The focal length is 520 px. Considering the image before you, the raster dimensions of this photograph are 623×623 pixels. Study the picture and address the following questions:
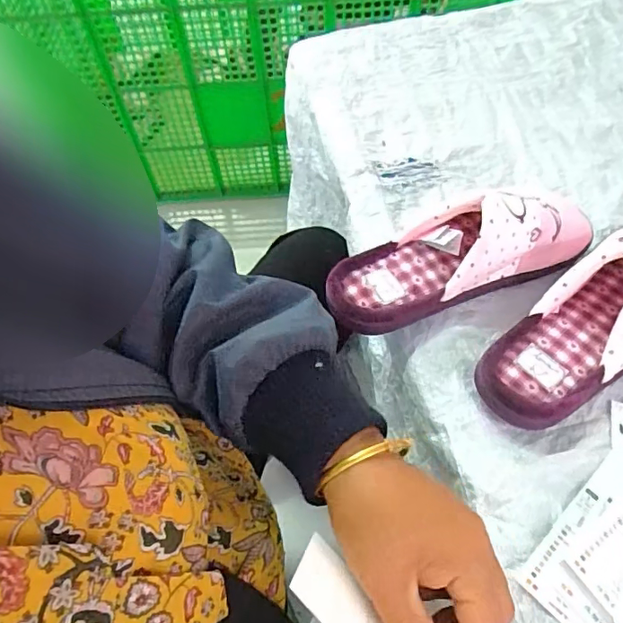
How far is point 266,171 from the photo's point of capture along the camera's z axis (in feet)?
4.059

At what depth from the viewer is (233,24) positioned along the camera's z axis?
959 mm

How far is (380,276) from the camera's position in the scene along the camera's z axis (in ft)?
1.452

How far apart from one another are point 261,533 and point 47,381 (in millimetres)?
192

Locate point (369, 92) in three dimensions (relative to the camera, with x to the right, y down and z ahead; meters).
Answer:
(0.070, -0.262, 0.636)

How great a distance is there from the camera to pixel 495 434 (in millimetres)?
380

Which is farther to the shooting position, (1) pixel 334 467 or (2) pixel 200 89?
(2) pixel 200 89

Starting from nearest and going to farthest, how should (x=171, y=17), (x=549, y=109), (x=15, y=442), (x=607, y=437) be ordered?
(x=15, y=442), (x=607, y=437), (x=549, y=109), (x=171, y=17)

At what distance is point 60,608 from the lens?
0.605ft

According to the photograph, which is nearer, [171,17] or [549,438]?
[549,438]

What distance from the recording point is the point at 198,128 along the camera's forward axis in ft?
3.714

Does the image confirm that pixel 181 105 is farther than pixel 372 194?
Yes

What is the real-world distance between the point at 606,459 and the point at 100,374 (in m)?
0.342

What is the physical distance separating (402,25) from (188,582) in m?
0.724

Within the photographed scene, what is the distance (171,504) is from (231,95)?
100.0 centimetres

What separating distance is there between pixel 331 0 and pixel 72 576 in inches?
40.25

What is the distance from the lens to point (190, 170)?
3.952ft

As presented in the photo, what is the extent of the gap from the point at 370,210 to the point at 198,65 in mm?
690

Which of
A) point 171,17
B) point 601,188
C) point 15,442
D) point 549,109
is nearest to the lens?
point 15,442

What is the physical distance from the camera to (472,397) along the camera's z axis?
0.398m

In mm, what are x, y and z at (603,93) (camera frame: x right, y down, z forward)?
(353, -262, 626)

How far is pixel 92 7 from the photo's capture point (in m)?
0.906

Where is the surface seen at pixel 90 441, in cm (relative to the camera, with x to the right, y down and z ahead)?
(-9.4, 5.6, 22.2)
